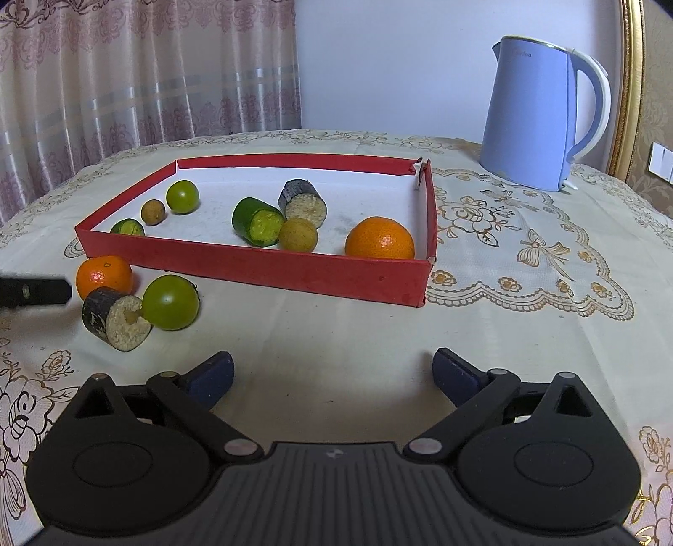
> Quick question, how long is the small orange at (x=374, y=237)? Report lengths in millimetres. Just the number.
40
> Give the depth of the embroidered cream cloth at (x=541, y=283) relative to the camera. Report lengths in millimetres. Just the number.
208
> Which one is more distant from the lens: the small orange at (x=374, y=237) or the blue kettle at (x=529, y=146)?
blue kettle
